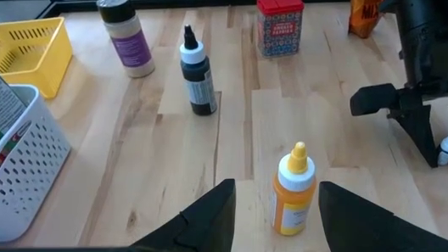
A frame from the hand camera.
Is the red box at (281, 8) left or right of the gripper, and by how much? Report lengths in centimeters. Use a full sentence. The TCP must translate sideways to align with the red box at (281, 8), by 3.1 cm to the right.
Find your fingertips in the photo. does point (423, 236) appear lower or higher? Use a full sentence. Point (423, 236) is lower in the photo.
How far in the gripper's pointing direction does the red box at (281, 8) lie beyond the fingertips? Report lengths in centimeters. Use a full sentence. Measured along the approach axis, the fingertips are short of the red box at (281, 8) by 35.2 cm.
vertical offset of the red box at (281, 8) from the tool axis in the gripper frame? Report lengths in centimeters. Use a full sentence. The gripper's vertical error to the red box at (281, 8), expressed in its own frame, is 10.6 cm up.
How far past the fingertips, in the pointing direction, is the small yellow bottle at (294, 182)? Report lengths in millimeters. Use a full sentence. In the gripper's forward direction, the gap from the tips to the small yellow bottle at (294, 182) measures 82 mm.
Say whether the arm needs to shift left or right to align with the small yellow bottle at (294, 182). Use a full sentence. In the photo, the small yellow bottle at (294, 182) is found to the right of the gripper.
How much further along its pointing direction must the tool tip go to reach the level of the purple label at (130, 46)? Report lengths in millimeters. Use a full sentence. The purple label at (130, 46) lies ahead of the gripper tips, along the gripper axis, by 320 mm.
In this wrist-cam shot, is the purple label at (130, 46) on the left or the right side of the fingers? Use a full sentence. Measured against the claw, the purple label at (130, 46) lies left.
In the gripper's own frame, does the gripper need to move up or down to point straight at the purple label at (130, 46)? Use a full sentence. In the gripper frame, the vertical direction toward the purple label at (130, 46) is up.
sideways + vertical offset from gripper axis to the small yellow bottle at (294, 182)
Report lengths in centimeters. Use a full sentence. To center the small yellow bottle at (294, 182) on the tool axis, the gripper moves 2.0 cm to the right and 3.9 cm down.
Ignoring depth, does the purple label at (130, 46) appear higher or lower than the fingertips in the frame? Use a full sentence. The purple label at (130, 46) is higher in the frame.
